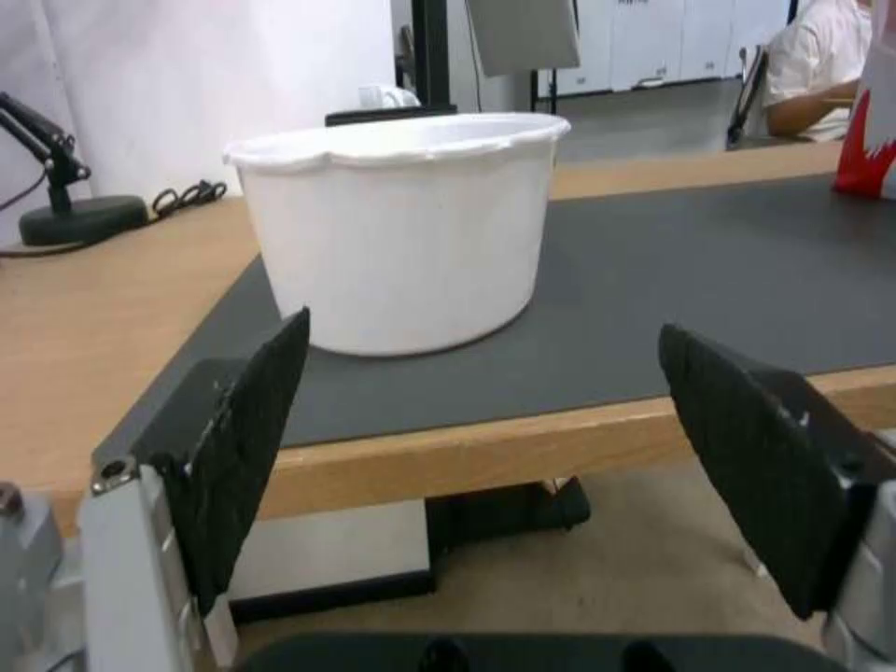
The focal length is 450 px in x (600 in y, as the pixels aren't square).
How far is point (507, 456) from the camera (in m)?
0.234
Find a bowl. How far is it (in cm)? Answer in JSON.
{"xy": [401, 233], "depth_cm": 24.4}
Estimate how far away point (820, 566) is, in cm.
7.4
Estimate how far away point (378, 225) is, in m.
0.240
